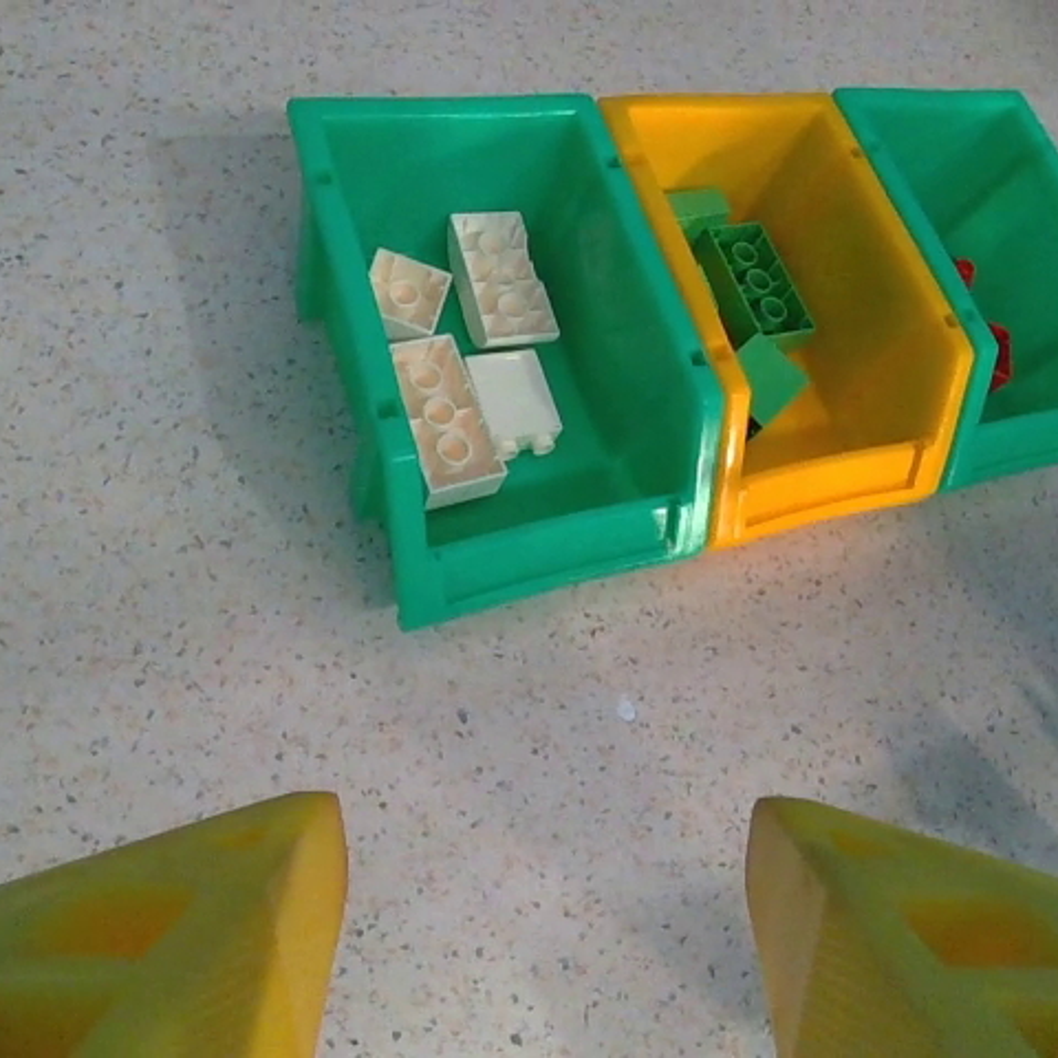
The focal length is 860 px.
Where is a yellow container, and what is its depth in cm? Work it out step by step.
Location: (732, 153)
Edges: (753, 95), (857, 512)
Size in pixels = sqrt((857 - 753)^2 + (512 - 95)^2) = 430 px
Actual size: about 18.5 cm
Depth = focal length * actual size / size in pixels = 860 * 18.5 / 430 = 37.0 cm
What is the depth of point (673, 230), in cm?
32.3
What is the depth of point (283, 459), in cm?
32.7
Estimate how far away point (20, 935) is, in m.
0.062
